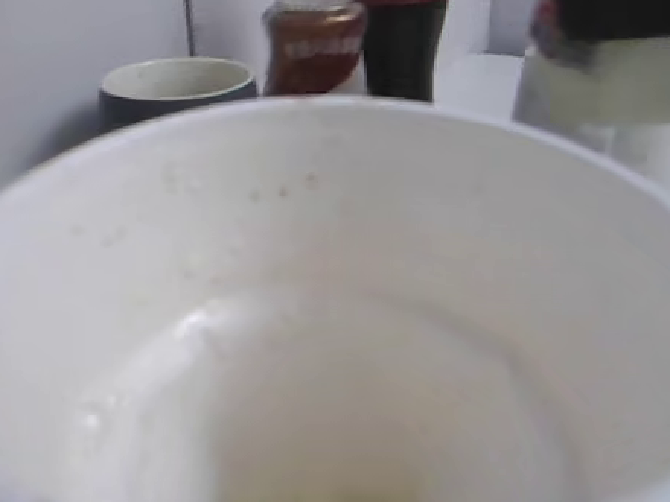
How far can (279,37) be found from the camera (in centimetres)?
25.5

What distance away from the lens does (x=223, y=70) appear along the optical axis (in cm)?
39.9

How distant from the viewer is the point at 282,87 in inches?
10.30

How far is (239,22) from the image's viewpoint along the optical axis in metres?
0.48

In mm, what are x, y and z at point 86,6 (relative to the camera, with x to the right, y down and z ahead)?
(-133, -131, 402)

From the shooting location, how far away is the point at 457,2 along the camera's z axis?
2.262ft

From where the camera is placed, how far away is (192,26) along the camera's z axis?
45.4 centimetres

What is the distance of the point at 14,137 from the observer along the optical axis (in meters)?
0.39

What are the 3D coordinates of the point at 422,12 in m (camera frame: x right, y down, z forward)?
(0.045, -0.122, 0.391)

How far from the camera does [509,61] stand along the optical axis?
70.8cm

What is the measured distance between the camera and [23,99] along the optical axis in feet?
1.27

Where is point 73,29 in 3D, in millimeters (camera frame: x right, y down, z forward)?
(-139, -118, 399)
